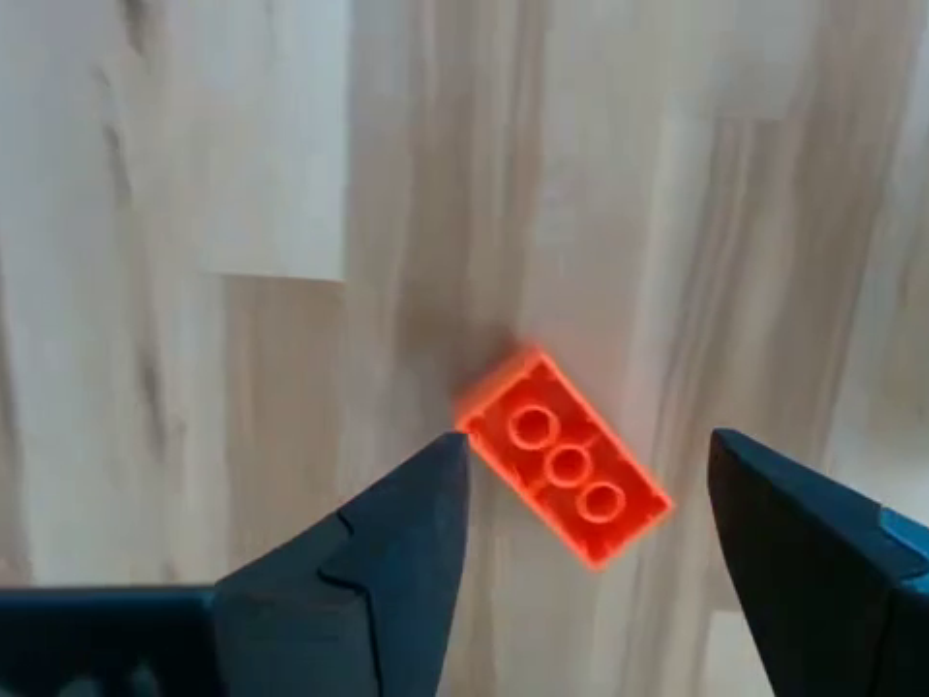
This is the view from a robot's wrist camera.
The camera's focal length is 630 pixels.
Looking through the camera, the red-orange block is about seven inches away.
